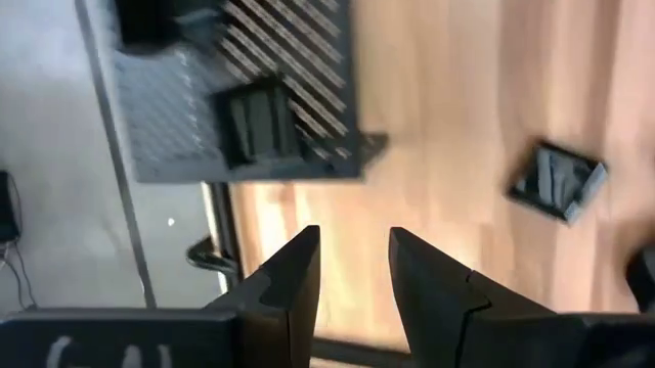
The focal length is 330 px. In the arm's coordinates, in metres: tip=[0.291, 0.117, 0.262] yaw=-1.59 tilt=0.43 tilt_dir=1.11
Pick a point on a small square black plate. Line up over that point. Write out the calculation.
Small square black plate: at (563, 177)
Where the gripper would land: (437, 166)
Error right in the picture: about 0.112 m
Error up in the picture: about -0.005 m
Picture right, in the arm's axes = (cos(yaw), sin(yaw)) = (cos(-1.59), sin(-1.59)) = (-0.019, -1.000)
Picture up, in the arm's axes = (-sin(yaw), cos(yaw)) = (1.000, -0.019)
Move = error right * picture right + error up * picture up = 0.112 * (-0.019, -1.000) + (-0.005) * (1.000, -0.019) = (-0.007, -0.112) m
Target = tip + move = (0.291, 0.117) + (-0.007, -0.112) = (0.284, 0.005) m
Distance to move = sqrt((-0.007)^2 + (-0.112)^2) = 0.112 m
Already lined up (within 0.02 m)? 0.112 >= 0.02, so no
